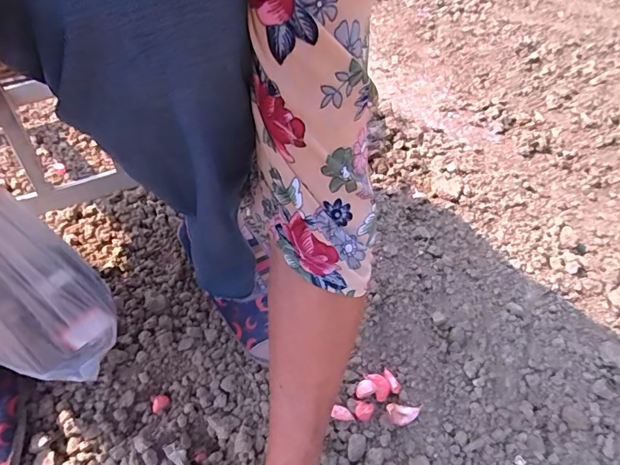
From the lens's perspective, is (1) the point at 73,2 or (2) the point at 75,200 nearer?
(1) the point at 73,2

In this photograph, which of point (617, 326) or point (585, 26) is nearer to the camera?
point (617, 326)

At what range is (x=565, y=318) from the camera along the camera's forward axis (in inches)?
20.31

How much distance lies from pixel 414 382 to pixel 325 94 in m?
0.355

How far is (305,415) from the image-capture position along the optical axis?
0.965ft

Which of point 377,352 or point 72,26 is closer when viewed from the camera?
point 72,26

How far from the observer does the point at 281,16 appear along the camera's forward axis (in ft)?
0.560

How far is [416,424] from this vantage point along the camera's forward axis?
0.430 metres

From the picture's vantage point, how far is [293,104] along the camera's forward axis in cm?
19.9

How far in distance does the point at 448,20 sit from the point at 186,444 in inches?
43.37

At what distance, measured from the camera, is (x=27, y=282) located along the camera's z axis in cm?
30.5

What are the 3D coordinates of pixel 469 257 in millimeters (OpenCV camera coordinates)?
(212, 33, 572)

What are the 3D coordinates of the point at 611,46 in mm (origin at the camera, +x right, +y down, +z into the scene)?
(693, -427, 990)

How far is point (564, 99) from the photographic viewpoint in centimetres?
86.0

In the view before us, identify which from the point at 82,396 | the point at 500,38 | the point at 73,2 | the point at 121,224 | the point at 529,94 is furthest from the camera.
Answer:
the point at 500,38

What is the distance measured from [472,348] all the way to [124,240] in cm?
45.0

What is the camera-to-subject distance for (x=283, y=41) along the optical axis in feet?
0.589

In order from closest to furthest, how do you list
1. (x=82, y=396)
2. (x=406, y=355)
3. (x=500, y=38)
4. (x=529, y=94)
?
(x=82, y=396)
(x=406, y=355)
(x=529, y=94)
(x=500, y=38)

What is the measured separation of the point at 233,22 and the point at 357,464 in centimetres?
39.5

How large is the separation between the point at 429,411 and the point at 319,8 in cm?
39.4

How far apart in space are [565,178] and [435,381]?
20.64 inches

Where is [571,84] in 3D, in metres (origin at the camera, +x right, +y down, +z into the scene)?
(0.541, -0.307, 0.889)

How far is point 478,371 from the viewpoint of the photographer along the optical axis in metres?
0.470
